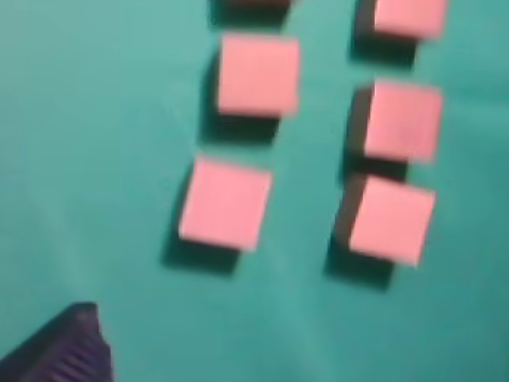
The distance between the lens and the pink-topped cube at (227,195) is 28.2 cm.
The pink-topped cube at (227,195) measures 3.0 cm across.
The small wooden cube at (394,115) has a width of 3.7 cm.
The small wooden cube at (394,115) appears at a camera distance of 29.1 cm.
